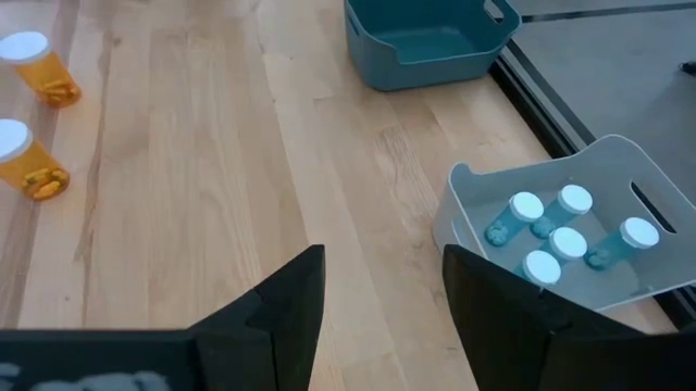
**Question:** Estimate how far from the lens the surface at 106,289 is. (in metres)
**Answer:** 0.290m or so.

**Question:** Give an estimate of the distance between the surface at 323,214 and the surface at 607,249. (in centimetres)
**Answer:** About 26.2cm apart.

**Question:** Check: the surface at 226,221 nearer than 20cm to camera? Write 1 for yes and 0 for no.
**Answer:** 0

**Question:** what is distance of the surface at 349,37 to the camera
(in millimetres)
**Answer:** Estimated at 446mm.

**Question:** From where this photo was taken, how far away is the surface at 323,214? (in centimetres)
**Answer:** The depth is 34.6cm.

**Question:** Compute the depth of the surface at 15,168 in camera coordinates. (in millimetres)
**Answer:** Close to 293mm.

